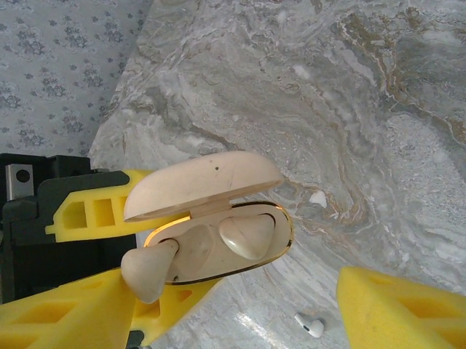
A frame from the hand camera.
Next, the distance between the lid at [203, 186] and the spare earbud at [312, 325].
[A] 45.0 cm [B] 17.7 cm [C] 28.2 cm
[C] 28.2 cm
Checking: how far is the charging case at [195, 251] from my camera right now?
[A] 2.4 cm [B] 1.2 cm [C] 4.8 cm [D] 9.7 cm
[D] 9.7 cm
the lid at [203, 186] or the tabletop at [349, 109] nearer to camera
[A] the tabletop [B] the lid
[B] the lid
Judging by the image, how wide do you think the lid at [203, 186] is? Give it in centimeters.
1.8 cm
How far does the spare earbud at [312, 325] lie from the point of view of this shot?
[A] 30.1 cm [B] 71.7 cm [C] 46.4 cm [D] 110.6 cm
[A] 30.1 cm
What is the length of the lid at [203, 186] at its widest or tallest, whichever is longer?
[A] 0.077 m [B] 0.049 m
[B] 0.049 m
